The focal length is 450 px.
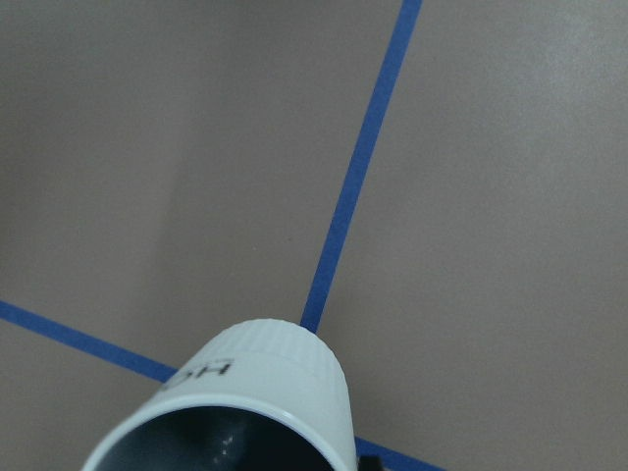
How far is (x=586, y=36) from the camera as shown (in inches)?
9.27

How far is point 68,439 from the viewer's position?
0.255 metres

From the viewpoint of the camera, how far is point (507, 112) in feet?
0.781

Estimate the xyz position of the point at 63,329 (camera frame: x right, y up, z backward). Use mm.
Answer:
(-142, -54, -256)

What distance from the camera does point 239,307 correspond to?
0.813 ft

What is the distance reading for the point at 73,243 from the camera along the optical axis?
10.17 inches

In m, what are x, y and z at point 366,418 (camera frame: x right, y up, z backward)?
(0.027, -0.098, -0.240)

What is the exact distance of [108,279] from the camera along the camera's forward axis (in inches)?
10.06

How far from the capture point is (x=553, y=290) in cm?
23.3

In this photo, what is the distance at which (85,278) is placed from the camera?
0.843ft

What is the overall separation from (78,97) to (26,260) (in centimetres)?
9.9

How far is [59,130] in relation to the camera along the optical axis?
0.261 meters

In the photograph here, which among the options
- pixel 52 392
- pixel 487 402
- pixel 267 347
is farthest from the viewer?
pixel 52 392

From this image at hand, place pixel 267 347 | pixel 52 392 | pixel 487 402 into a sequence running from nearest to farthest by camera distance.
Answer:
pixel 267 347 → pixel 487 402 → pixel 52 392

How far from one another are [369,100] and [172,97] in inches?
4.34

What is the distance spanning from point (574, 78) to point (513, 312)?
12.5 cm

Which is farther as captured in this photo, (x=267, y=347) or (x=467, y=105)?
(x=467, y=105)

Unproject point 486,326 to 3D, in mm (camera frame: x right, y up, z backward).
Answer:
(89, -48, -236)

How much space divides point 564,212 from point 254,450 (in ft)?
0.627

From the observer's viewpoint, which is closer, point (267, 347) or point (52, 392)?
point (267, 347)

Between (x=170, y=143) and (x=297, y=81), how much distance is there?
7.9 cm

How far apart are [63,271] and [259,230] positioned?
116 mm

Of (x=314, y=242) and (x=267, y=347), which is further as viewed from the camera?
(x=314, y=242)
